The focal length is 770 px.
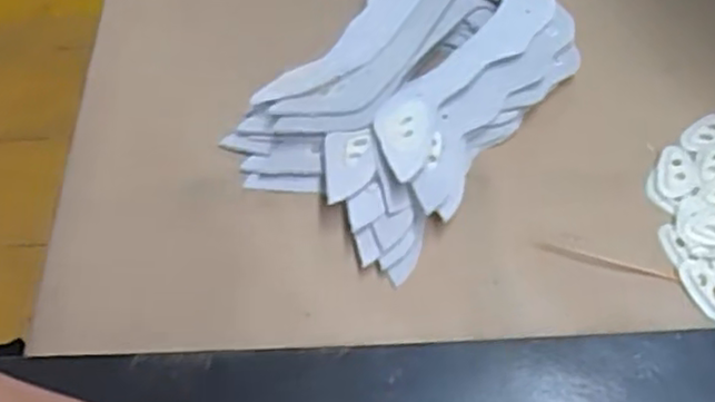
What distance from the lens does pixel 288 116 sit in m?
0.316

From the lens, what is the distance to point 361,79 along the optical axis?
32.0 cm

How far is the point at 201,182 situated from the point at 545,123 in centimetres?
14.9

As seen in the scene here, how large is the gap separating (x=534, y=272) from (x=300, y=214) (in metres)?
0.096

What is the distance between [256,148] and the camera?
327 mm

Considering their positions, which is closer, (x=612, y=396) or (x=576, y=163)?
(x=612, y=396)

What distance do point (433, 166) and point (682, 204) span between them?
104 millimetres

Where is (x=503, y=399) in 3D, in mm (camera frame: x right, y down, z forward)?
(48, 65, 250)

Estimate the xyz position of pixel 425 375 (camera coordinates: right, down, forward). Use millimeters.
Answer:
(23, 58, 256)

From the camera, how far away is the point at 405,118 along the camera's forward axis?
0.997ft

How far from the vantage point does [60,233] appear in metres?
0.301

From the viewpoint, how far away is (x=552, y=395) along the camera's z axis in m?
0.250

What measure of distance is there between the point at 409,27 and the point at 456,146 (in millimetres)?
61

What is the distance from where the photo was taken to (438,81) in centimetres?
31.5

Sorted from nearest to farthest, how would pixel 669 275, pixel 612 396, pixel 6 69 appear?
pixel 612 396 < pixel 669 275 < pixel 6 69

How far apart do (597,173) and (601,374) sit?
3.91 inches

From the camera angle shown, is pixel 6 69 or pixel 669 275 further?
pixel 6 69

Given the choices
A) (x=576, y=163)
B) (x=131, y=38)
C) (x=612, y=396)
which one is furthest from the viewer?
(x=131, y=38)

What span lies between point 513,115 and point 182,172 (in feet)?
0.464

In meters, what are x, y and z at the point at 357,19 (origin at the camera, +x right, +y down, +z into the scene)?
(0.000, -0.080, 0.338)

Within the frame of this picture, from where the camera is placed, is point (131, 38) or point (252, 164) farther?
point (131, 38)

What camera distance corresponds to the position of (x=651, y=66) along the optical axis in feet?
1.164

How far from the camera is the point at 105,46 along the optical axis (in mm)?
364
